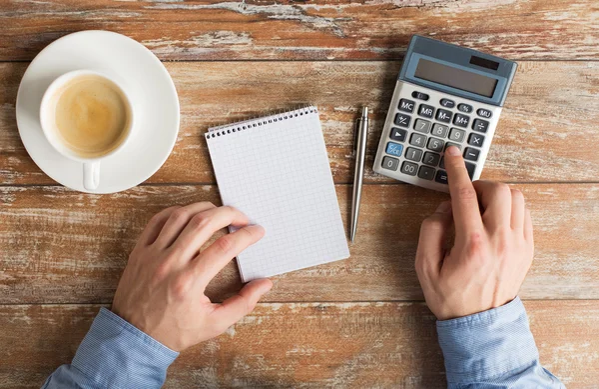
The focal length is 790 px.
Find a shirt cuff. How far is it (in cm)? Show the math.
Position in the image: (487, 343)
Edges: (444, 356), (529, 331)
Size in pixels = √((529 − 444)² + (356 − 331)²) = 89 px
Physical size ≈ 8.4 cm
Distance = focal length × physical size / size in pixels = 790 × 8.4 / 89 = 74.6 cm
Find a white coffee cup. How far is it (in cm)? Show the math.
Position in the image: (56, 138)
Edges: (68, 72), (97, 187)
Size in pixels = √((97 − 68)² + (187 − 72)²) = 119 px
Physical size ≈ 10.9 cm
Distance = focal length × physical size / size in pixels = 790 × 10.9 / 119 = 72.4 cm
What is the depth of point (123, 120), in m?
0.740
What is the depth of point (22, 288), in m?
0.796
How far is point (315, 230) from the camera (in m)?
0.789
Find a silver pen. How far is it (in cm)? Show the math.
Position in the image: (358, 168)
Edges: (351, 242), (364, 107)
Size in pixels = √((364 − 351)² + (242 − 107)²) = 136 px
Physical size ≈ 13.2 cm
Distance = focal length × physical size / size in pixels = 790 × 13.2 / 136 = 76.7 cm
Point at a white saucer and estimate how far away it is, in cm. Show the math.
Position in the image: (144, 97)
Edges: (38, 55), (166, 159)
Size in pixels = √((166 − 38)² + (159 − 55)²) = 165 px
Physical size ≈ 15.5 cm
Distance = focal length × physical size / size in pixels = 790 × 15.5 / 165 = 74.2 cm
